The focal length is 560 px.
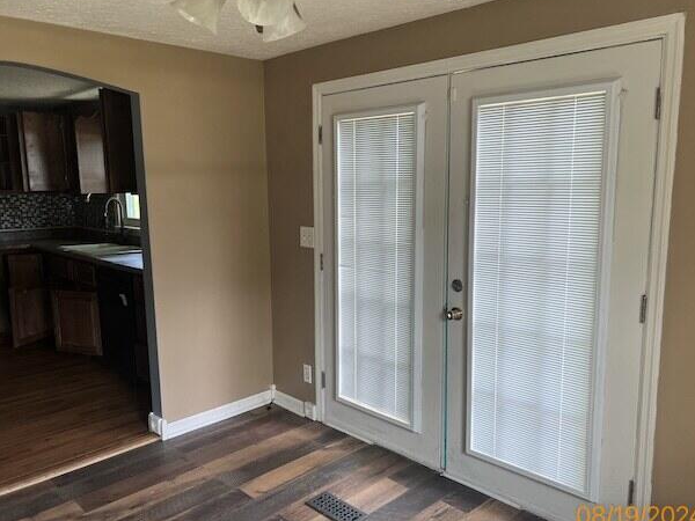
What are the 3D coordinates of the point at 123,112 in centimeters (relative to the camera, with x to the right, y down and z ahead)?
(-148, -98, 371)

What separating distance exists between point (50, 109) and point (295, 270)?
12.7 ft

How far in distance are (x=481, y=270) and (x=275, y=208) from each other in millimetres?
1584

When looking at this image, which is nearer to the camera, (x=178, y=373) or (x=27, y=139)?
(x=178, y=373)

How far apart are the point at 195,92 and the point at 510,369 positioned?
2.35 meters

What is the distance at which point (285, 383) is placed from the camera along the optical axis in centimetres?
379

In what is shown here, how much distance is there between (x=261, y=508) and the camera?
2632 mm

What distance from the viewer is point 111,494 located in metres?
2.76

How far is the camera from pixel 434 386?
2.84 meters

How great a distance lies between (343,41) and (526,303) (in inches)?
68.2

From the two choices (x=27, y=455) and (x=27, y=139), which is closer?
(x=27, y=455)

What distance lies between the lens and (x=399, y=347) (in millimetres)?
2992

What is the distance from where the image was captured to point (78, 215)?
6259 millimetres

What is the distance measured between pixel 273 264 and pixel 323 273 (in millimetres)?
526

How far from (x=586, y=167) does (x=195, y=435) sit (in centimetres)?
265

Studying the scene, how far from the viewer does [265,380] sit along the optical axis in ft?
12.6

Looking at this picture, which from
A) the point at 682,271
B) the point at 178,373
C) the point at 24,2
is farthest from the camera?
the point at 178,373

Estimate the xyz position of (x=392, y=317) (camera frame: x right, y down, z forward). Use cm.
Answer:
(24, 31, 300)

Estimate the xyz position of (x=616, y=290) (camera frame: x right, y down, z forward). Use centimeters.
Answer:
(105, 11, 216)

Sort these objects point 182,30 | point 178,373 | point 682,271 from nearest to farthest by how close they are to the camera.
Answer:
point 682,271 < point 182,30 < point 178,373

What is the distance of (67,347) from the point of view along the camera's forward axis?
4969 millimetres

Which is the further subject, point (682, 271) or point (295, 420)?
point (295, 420)

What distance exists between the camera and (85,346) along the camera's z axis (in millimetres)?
4828
